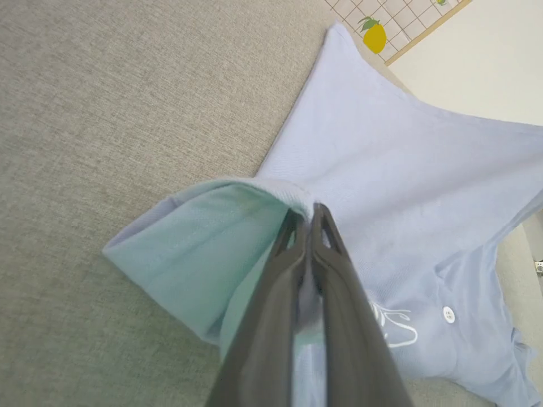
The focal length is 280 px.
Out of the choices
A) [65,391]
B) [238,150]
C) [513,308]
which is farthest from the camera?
[513,308]

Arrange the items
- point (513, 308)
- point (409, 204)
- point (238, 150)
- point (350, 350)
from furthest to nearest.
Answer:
1. point (513, 308)
2. point (409, 204)
3. point (238, 150)
4. point (350, 350)

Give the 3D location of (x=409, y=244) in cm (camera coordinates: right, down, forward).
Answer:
(11.9, 3.5, 22.9)

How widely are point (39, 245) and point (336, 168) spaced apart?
0.19m

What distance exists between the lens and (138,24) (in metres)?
0.17

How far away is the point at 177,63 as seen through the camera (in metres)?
0.18

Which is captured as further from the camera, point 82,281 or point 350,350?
point 82,281

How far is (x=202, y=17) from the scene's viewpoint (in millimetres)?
203

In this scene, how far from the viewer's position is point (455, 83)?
105.2 centimetres

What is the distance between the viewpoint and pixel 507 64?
0.93 metres

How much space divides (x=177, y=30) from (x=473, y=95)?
1.33m

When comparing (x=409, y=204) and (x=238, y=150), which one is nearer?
(x=238, y=150)

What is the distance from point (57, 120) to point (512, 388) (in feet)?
1.49

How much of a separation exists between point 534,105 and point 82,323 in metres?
1.59

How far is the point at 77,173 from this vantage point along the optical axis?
0.14m

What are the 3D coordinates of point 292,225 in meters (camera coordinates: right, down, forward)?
(0.007, 0.008, 0.095)

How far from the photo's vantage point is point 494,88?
3.372 feet

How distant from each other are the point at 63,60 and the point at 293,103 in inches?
5.95

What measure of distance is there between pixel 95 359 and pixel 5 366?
31 mm

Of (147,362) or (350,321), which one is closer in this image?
(350,321)

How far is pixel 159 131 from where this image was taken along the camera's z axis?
16.3cm

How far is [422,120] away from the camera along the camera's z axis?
32.4 centimetres

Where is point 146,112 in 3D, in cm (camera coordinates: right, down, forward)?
(-7.1, -5.2, 16.2)
